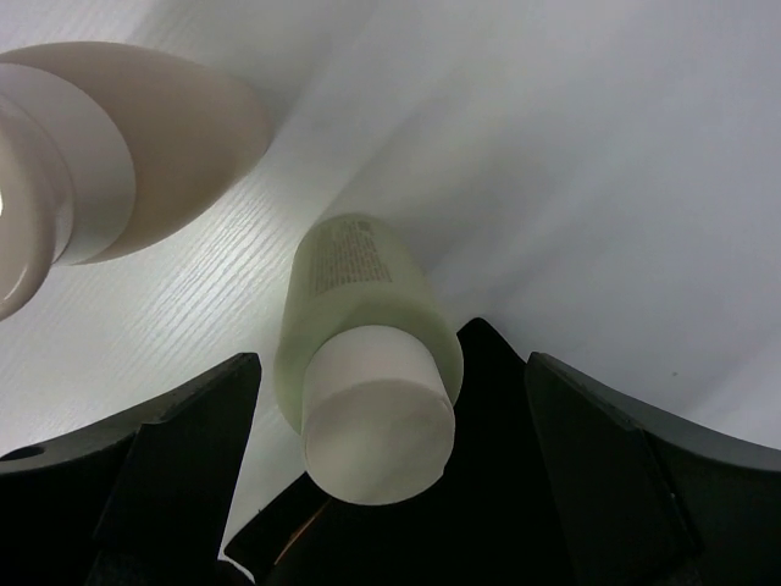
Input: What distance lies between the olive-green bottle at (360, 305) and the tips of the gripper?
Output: 0.8 in.
